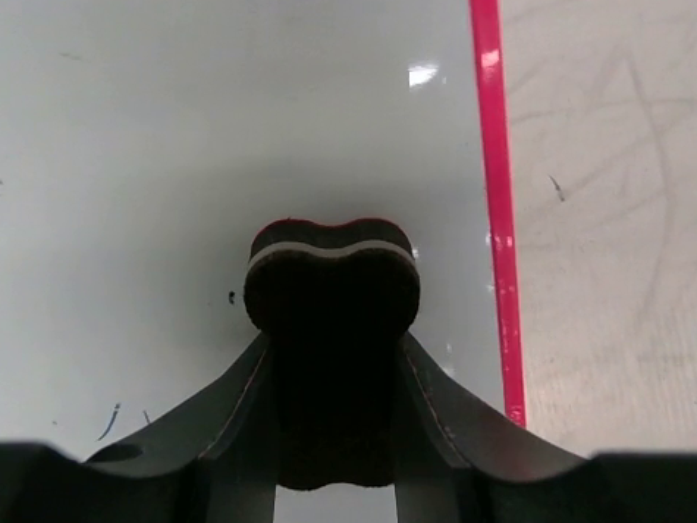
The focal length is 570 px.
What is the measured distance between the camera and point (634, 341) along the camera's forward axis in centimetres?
24.9

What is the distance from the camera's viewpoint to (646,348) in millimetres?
248

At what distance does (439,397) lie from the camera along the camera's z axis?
100 mm

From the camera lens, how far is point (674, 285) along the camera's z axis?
25.2 cm

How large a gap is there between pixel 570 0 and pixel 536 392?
0.188 metres

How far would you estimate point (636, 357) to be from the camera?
248mm

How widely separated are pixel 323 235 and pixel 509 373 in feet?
0.460

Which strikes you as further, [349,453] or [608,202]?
[608,202]

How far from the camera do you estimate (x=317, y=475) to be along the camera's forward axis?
0.140 m

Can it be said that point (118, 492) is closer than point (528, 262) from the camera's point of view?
Yes

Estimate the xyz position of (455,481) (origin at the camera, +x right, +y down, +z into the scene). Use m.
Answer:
(0.013, 0.027, 0.070)

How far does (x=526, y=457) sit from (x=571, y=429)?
0.194 m

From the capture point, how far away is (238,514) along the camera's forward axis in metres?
0.089

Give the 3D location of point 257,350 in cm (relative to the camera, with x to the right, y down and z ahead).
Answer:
(-2.1, 2.0, 12.8)

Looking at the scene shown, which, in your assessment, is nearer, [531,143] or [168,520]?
[168,520]

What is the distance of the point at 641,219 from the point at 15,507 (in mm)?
273

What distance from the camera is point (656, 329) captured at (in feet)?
0.819

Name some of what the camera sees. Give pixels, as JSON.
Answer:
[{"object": "board", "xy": [91, 140]}]
